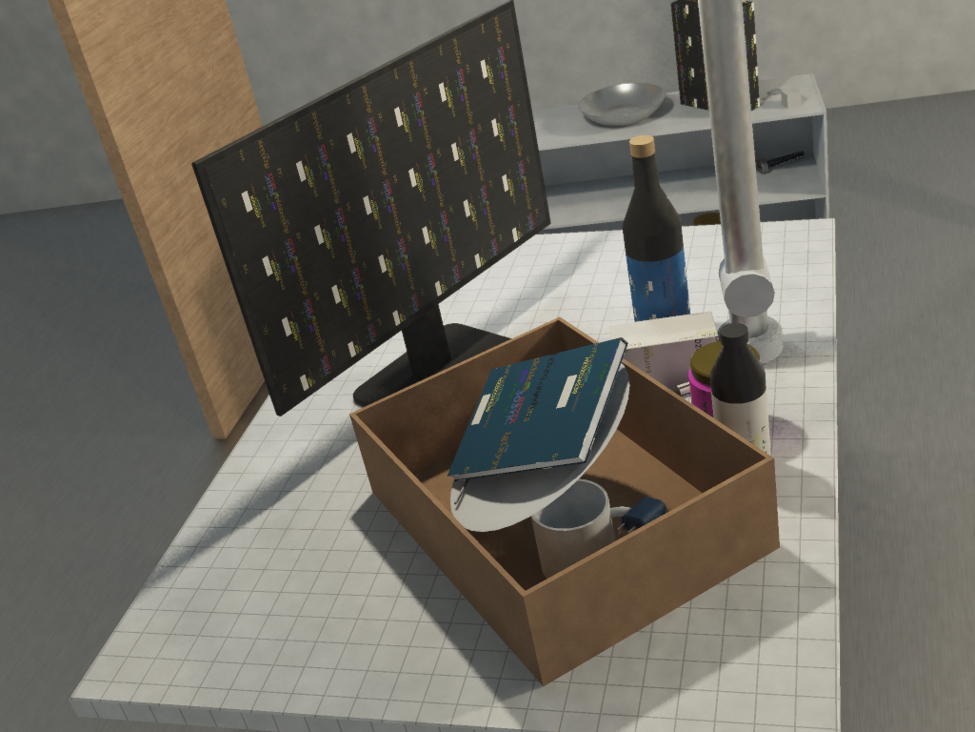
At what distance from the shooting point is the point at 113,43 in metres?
2.48

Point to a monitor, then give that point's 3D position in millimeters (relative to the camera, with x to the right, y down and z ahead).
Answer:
[380,211], at (-135, -195, 1483)

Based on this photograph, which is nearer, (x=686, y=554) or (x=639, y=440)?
(x=686, y=554)

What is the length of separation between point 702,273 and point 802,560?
64.0 cm

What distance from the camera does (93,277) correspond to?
3860mm

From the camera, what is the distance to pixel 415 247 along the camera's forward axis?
154.6cm

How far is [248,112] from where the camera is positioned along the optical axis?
3.04 m

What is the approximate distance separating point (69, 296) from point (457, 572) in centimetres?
286.7

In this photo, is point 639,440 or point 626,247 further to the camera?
point 626,247

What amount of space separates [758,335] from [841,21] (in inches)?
102.58

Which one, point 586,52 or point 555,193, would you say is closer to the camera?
point 555,193

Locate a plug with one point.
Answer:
[642,514]

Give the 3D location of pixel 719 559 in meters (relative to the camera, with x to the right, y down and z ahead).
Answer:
(0.237, 0.197, 1.204)

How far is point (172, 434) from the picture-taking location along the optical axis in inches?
116.71

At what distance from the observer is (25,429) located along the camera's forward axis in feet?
10.23

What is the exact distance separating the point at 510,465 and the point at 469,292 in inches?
24.88

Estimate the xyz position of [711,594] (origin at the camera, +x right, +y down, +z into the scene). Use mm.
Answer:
(230, 234, 1208)

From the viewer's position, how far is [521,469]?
1.26 metres

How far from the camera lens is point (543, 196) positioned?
172.3cm
